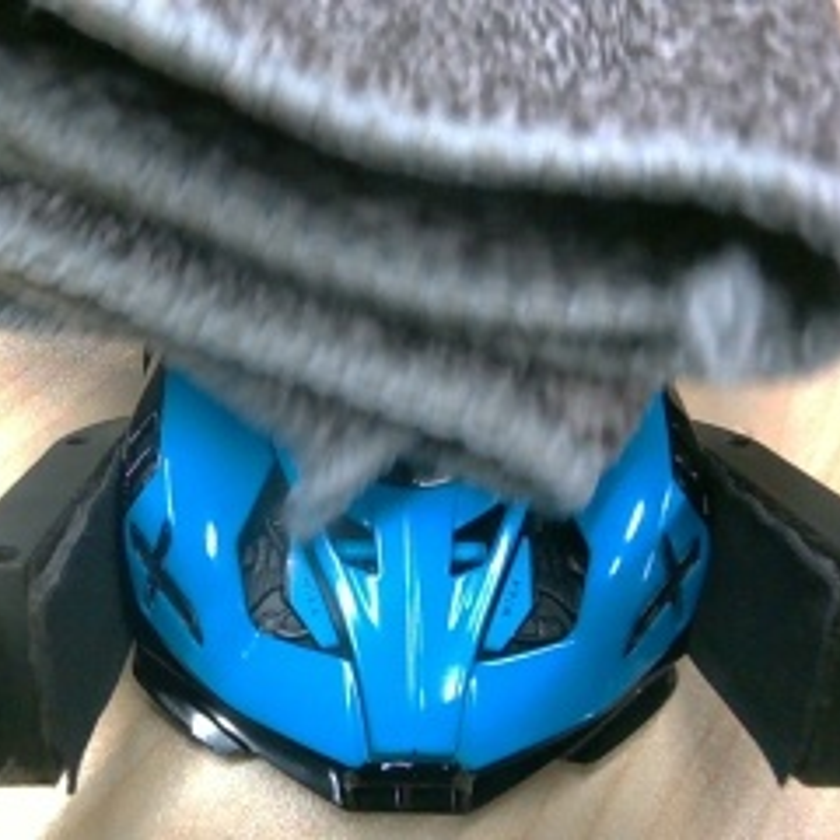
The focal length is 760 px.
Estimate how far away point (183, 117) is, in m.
0.070
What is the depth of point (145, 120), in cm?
7.0
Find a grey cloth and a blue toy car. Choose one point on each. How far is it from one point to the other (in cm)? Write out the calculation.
Grey cloth: pixel (449, 218), depth ≈ 6.6 cm
Blue toy car: pixel (432, 649), depth ≈ 7.1 cm
Offset across the image ≈ 3.9 cm
Depth offset = 7.1 - 6.6 = 0.5 cm
Straight-line distance = sqrt(offset across the image^2 + depth offset^2) = sqrt(3.9^2 + 0.5^2) = 3.9 cm
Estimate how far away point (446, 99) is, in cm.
6.1
